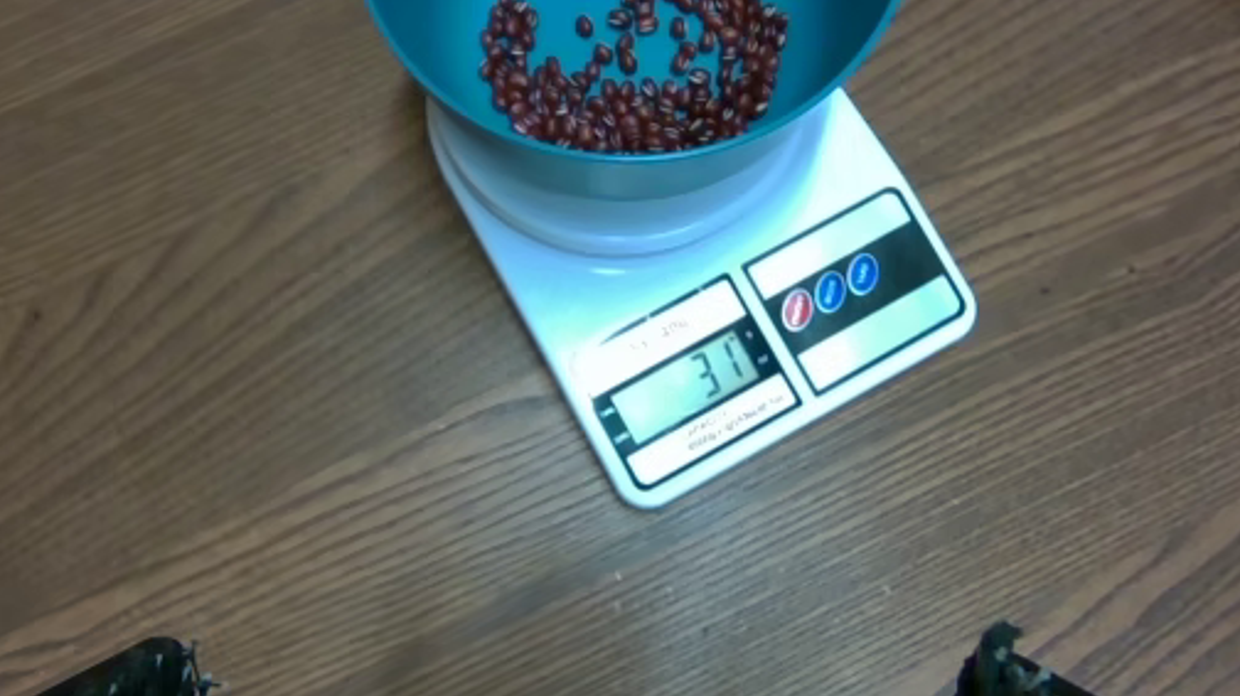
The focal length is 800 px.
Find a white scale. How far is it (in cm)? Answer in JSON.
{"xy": [729, 303], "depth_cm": 29.5}
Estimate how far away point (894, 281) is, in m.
0.298
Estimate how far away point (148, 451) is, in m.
0.309
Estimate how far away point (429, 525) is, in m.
0.301
